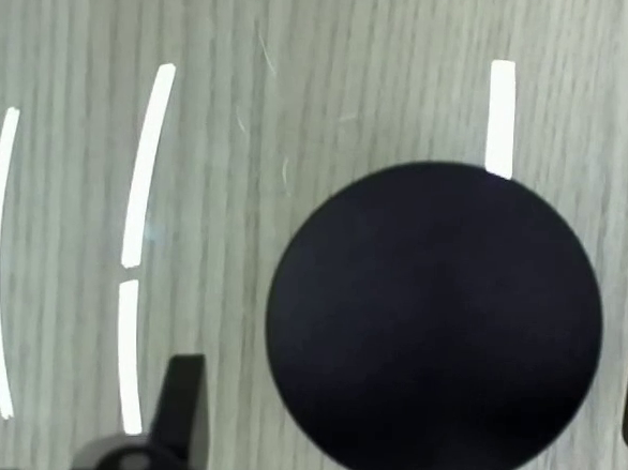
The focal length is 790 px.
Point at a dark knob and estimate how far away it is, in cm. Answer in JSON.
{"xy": [432, 323], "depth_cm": 13.4}
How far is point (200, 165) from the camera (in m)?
0.196
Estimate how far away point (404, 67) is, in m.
0.191
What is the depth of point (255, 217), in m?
0.196
